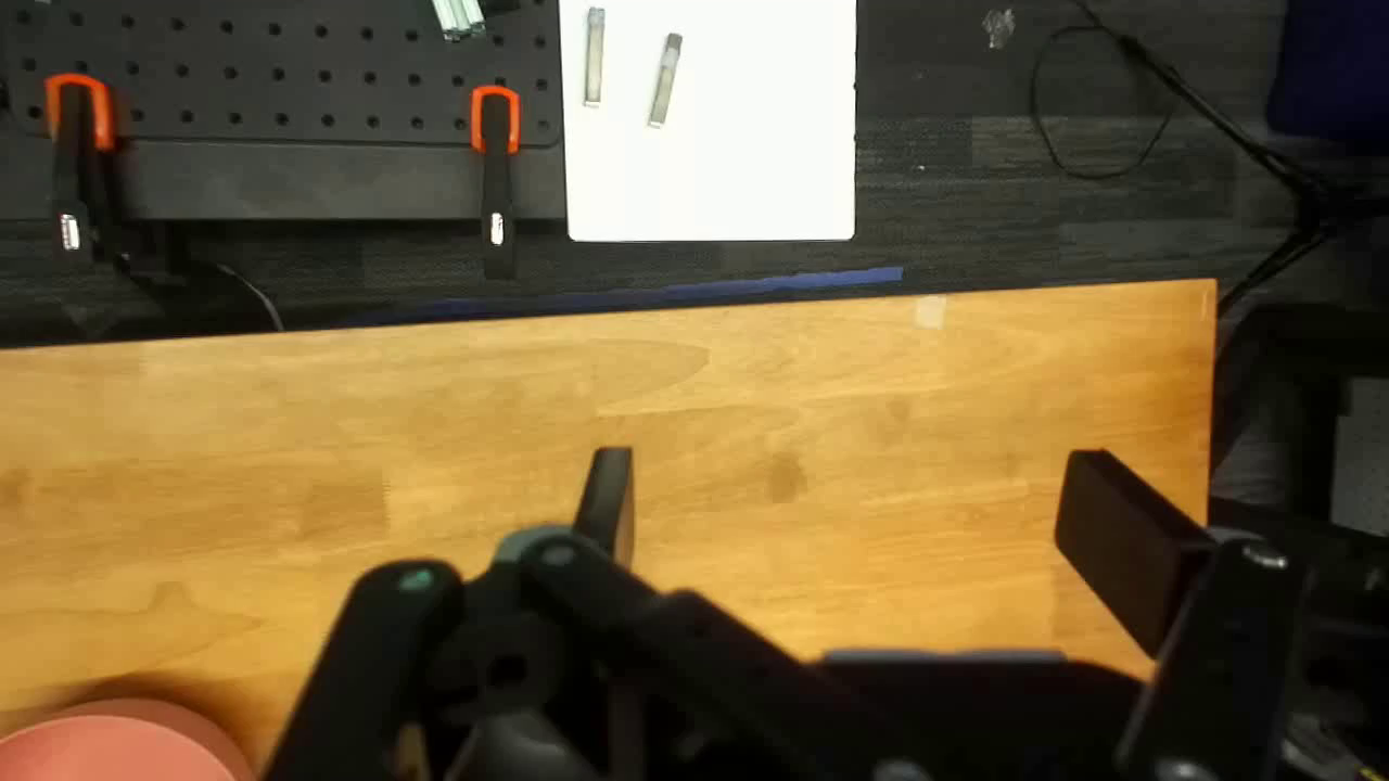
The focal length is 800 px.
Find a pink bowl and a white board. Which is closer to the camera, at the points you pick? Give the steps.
Pink bowl: at (118, 750), depth ≈ 51.2 cm
White board: at (712, 151), depth ≈ 63.5 cm
Compare the depths: 51.2 < 63.5
Closer: pink bowl
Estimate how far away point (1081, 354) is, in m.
0.633
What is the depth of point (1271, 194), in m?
1.635
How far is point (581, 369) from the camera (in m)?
0.553
